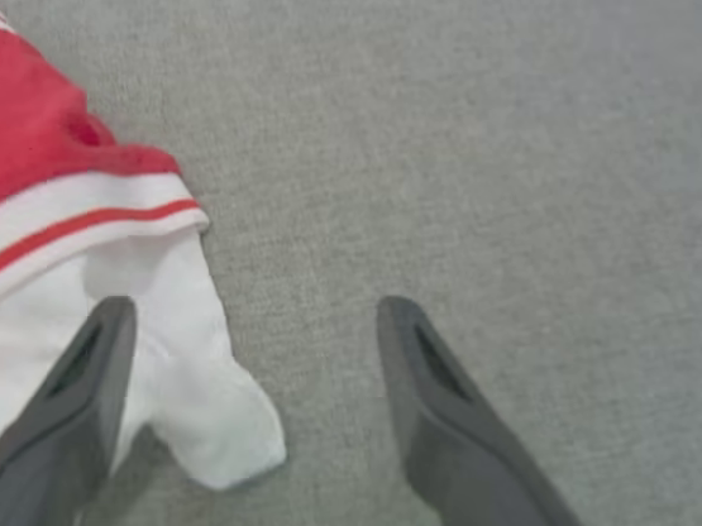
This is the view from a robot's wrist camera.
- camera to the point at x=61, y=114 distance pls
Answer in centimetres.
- Approx. 14.7 cm
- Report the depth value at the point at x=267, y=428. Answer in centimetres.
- Approx. 14.6 cm
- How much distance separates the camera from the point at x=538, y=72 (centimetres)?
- Approx. 21.6 cm
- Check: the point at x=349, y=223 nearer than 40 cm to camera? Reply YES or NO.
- YES
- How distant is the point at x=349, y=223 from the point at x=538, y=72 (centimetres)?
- Approx. 8.8 cm
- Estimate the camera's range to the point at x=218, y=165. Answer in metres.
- Approx. 0.182 m
